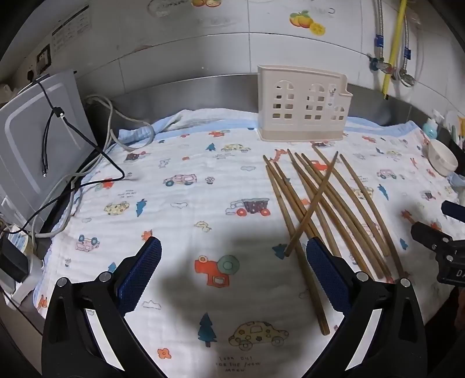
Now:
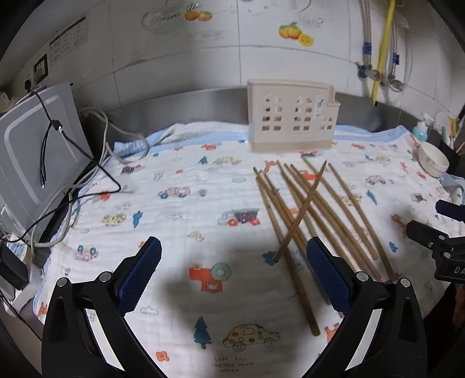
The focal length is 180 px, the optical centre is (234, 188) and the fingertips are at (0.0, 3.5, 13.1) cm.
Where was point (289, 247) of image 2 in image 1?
[301, 240]
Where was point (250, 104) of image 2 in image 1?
[260, 90]
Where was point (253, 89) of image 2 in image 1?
[264, 75]
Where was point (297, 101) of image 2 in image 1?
[309, 89]
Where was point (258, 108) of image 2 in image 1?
[269, 94]
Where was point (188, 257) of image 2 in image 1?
[194, 248]
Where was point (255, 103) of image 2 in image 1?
[266, 89]
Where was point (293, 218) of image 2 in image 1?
[304, 210]
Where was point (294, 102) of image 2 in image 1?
[306, 90]
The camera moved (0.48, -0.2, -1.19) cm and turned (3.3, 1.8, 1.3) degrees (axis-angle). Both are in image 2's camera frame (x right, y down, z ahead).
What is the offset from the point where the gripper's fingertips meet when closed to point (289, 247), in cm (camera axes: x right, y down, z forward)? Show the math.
Match in image 1: (301, 240)
Lens distortion: small
With the camera's turn undone = (301, 240) rotated by (-3.3, -1.8, -1.3) degrees = (297, 249)
Disparity in x = 297 − 289 = 8 px, too small to triangulate
Depth by eye ≈ 19.1 cm
Right of the camera ≈ 6.4 cm
Down from the camera ≈ 6.8 cm
From the fingertips = (right, down, depth) − fingertips = (6.4, 6.8, 19.1) − (0.0, 3.5, 13.1) = (6.4, 3.3, 6.0) cm
Between the fingers? no
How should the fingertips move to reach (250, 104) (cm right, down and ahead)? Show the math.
Match in image 1: (260, 90)
Lens distortion: too large to triangulate
Depth by eye ≈ 30.8 cm
Right of the camera ≈ 3.0 cm
Down from the camera ≈ -15.6 cm
From the fingertips = (right, down, depth) − fingertips = (3.0, -15.6, 30.8) − (0.0, 3.5, 13.1) = (3.0, -19.1, 17.7) cm
Between the fingers? no
